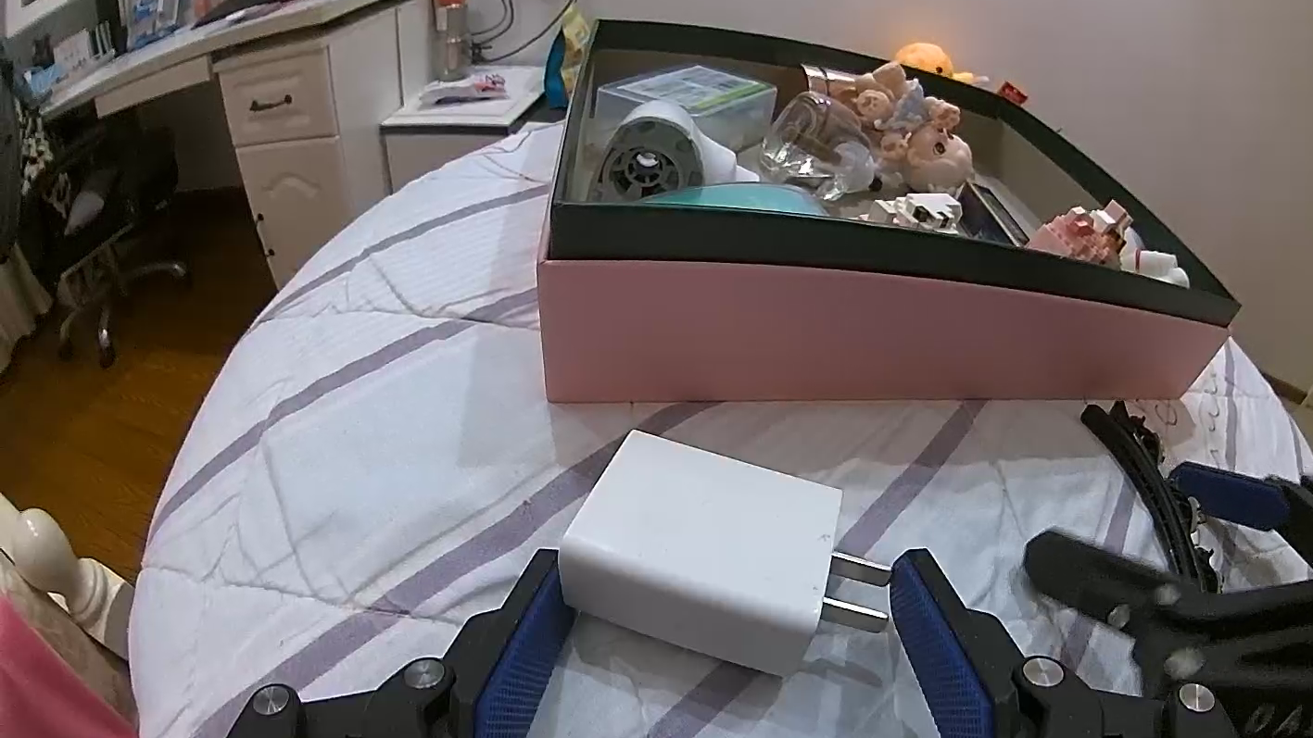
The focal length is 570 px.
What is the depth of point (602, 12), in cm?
107.5
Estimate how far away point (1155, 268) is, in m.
0.19
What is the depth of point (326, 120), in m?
0.74
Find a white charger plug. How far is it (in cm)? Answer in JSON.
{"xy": [702, 551], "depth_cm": 10.4}
